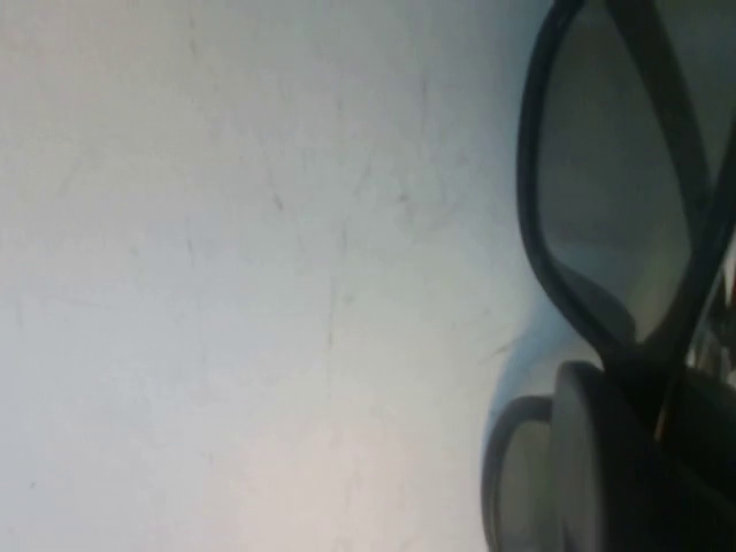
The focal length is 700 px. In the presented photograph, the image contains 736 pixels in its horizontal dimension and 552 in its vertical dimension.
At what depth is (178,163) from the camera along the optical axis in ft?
0.414

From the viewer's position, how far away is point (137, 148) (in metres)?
0.125

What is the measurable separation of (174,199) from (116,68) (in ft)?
0.079

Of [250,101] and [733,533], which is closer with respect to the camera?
[733,533]

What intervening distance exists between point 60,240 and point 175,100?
34 millimetres

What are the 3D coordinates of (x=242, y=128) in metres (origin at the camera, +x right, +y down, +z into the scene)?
(-0.022, -0.029, 0.124)

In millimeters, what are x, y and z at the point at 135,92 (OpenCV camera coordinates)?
(-40, -34, 121)

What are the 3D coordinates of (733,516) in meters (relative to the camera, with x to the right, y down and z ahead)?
(0.039, 0.024, 0.075)

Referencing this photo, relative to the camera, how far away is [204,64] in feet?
0.394

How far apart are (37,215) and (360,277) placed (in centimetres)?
6.1

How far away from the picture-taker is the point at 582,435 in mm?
100

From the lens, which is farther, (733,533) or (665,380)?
(665,380)

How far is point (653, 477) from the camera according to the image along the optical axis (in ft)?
0.271

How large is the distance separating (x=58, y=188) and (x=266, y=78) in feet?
0.139

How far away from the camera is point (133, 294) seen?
135 millimetres

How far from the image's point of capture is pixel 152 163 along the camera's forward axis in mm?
126

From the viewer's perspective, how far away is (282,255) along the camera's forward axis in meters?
0.135

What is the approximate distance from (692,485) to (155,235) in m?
0.097

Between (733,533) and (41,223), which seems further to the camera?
(41,223)

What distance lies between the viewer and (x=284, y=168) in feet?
0.419
